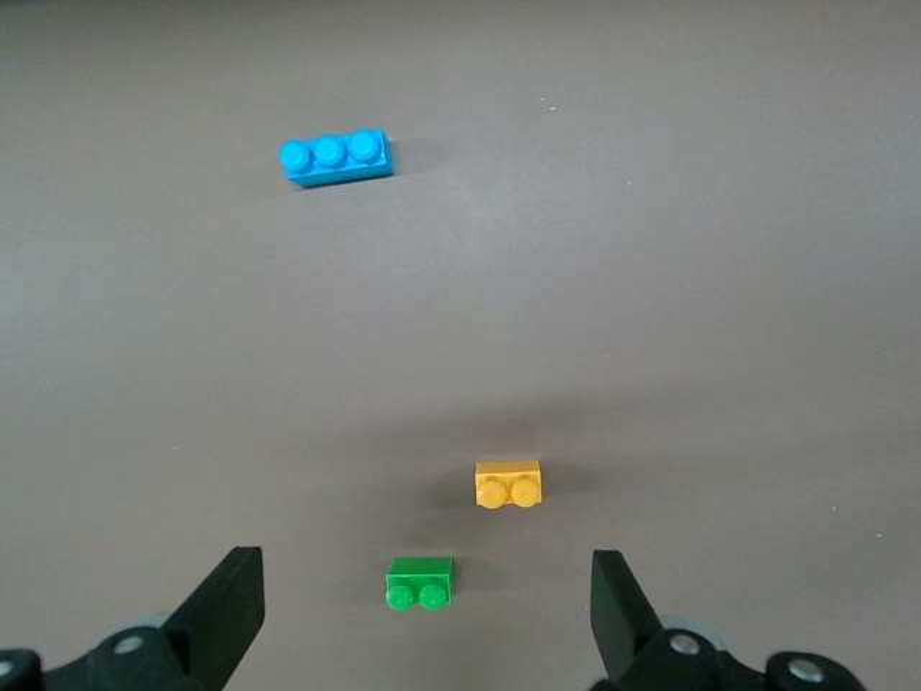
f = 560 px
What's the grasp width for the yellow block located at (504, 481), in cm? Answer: 3.9 centimeters
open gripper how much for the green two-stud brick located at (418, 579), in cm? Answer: 6.5 centimeters
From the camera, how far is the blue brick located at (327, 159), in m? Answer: 0.492 meters
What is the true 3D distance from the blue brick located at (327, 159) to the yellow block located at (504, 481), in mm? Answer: 339 millimeters
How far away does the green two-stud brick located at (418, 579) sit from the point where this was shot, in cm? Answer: 54.2 centimeters
